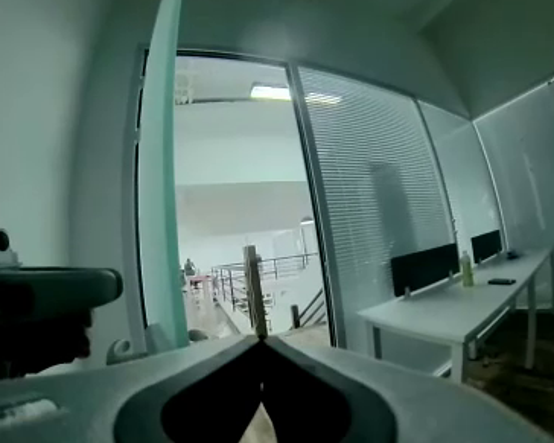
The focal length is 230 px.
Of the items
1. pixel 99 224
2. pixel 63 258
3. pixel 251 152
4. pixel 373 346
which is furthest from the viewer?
pixel 251 152

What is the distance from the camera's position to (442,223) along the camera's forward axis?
1.537 metres

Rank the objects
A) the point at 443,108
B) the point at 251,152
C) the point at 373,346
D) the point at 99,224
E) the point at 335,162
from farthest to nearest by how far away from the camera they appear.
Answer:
the point at 251,152
the point at 443,108
the point at 335,162
the point at 373,346
the point at 99,224

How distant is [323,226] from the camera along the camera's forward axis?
1.151 m

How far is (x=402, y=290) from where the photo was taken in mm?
1228

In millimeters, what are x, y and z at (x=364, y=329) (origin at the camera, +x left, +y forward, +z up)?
(-483, 1156, -590)

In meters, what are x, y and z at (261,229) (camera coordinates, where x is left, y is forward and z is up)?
(0.221, 3.153, -0.107)

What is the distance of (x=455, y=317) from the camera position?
0.773 m

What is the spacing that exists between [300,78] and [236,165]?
1.787 m

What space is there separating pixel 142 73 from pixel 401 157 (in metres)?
1.689

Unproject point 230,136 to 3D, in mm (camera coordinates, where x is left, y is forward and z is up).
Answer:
(630, 2980, 1174)

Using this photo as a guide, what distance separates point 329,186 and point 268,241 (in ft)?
6.667

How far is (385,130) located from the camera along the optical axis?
1492 millimetres

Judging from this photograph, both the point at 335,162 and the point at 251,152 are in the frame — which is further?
the point at 251,152

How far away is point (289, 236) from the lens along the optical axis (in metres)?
3.291

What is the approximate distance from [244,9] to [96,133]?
1297 mm

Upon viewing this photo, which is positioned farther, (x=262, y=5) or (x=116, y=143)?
(x=262, y=5)

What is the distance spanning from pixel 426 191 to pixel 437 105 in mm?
1010

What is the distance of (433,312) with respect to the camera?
0.900 meters

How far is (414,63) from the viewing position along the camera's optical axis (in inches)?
72.05

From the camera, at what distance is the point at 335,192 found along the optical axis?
48.89 inches

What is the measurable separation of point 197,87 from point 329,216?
2.388 m
